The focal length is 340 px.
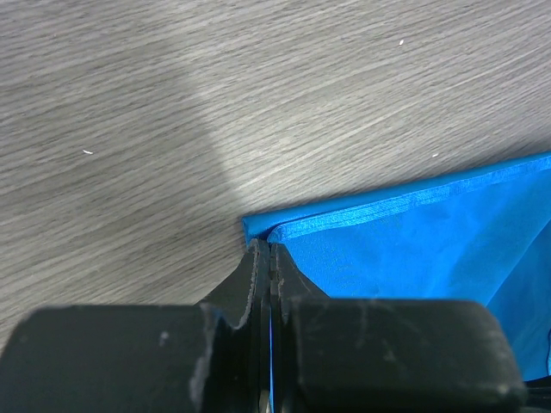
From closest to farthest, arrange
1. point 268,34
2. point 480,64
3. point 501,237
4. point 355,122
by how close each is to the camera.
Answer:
1. point 268,34
2. point 355,122
3. point 480,64
4. point 501,237

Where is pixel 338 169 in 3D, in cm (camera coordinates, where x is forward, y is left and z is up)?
(17.0, -3.1, 1.9)

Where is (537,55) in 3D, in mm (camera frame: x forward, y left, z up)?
(206, -161, 94)

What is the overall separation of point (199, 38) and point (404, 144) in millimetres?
116

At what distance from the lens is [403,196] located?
0.177 m

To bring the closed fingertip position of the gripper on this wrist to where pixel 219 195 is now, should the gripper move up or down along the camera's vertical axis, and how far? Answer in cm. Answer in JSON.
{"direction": "up", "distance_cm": 2.4}

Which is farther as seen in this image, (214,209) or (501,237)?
(501,237)

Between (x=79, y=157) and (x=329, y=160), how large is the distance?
109 millimetres

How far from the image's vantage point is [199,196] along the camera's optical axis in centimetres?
14.7

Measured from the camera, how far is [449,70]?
0.184 metres

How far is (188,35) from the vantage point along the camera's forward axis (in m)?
0.134

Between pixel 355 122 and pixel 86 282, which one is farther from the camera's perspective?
pixel 355 122

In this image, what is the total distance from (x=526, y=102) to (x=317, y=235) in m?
0.165

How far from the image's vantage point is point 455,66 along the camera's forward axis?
18.5cm

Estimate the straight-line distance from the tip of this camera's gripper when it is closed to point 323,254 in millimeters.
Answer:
35

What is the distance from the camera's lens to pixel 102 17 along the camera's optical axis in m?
0.122

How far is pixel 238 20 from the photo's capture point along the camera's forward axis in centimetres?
13.9

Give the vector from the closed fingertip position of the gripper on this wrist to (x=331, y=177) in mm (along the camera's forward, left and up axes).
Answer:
(20, -31, 34)

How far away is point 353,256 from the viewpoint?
7.05 inches

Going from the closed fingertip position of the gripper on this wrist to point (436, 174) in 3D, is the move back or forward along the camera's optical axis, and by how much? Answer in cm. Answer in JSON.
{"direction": "forward", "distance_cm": 4.5}

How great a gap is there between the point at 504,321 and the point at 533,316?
30 mm

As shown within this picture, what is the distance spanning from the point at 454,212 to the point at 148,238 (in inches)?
6.68

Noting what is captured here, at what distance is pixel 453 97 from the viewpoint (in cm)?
18.9

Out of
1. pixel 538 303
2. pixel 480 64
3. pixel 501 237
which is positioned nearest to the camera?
pixel 480 64

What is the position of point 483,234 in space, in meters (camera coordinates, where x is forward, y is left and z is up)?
(0.215, -0.133, -0.017)

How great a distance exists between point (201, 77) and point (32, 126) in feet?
0.212

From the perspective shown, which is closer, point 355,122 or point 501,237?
point 355,122
